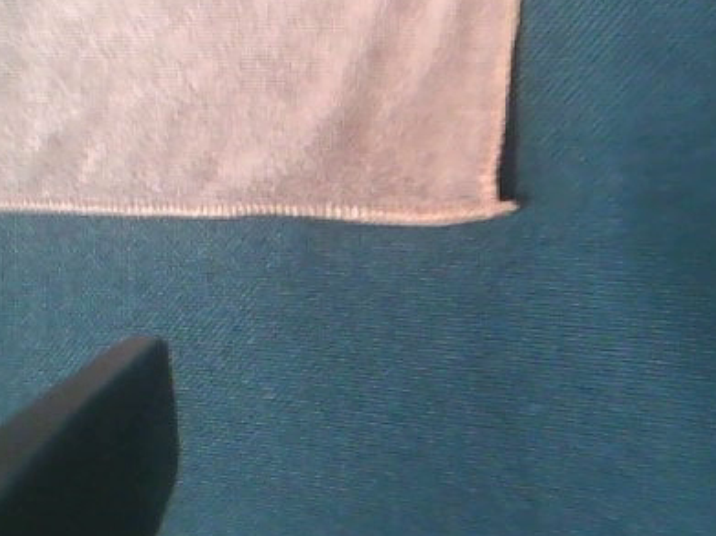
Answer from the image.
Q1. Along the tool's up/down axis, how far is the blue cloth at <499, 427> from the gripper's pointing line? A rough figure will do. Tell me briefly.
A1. Looks like 8 cm down.

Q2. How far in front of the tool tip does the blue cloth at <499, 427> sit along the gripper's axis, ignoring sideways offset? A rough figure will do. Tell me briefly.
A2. Estimated 11 cm.

